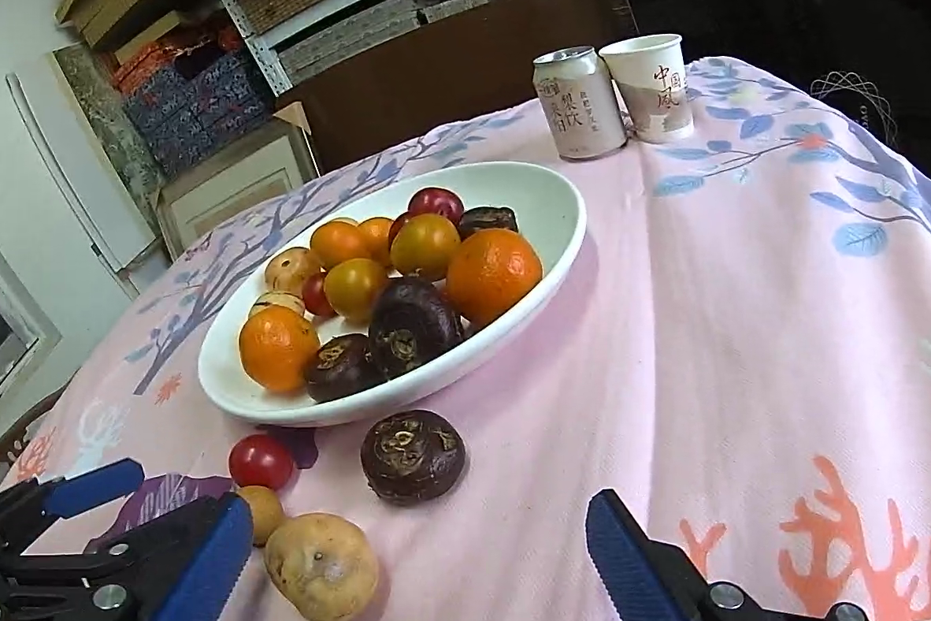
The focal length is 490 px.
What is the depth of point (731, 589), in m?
0.068
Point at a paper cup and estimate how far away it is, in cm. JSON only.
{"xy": [647, 66], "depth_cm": 28.9}
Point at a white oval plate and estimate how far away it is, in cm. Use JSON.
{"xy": [547, 205], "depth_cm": 28.4}
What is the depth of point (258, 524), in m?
0.194
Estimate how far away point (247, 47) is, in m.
1.066
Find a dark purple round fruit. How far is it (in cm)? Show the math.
Position in the image: (411, 454)
Edge pixels: (362, 467), (464, 446)
Size in pixels = sqrt((464 - 362)^2 + (467 - 446)^2) = 104 px
True size ≈ 4.1 cm
Distance from the camera = focal length * true size / size in pixels = 490 * 4.1 / 104 = 19.3 cm
